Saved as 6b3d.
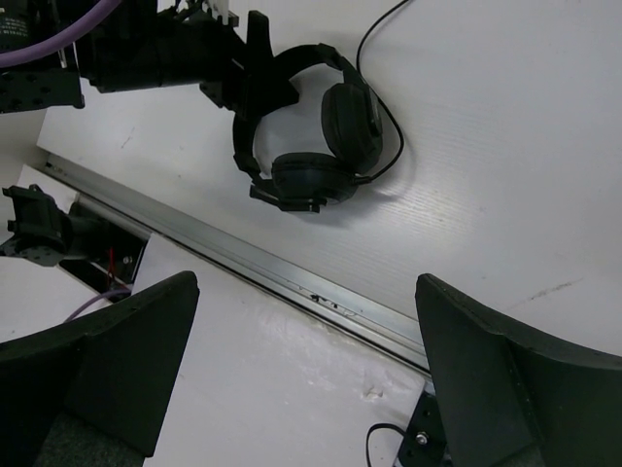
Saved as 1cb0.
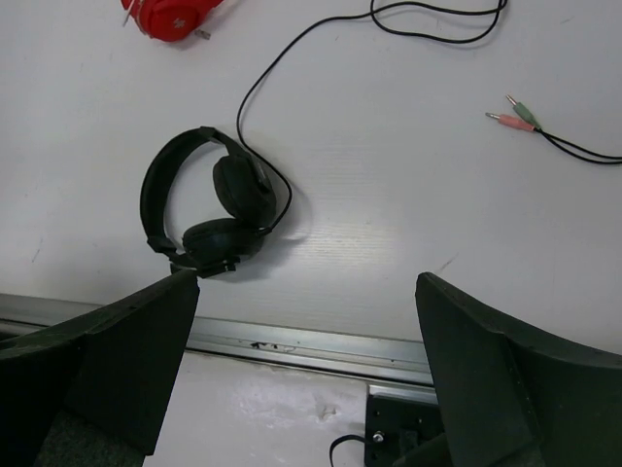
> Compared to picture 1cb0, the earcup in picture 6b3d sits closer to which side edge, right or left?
Right.
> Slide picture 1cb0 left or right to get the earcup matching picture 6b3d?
Right.
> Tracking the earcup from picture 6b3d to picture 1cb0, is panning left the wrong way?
No.
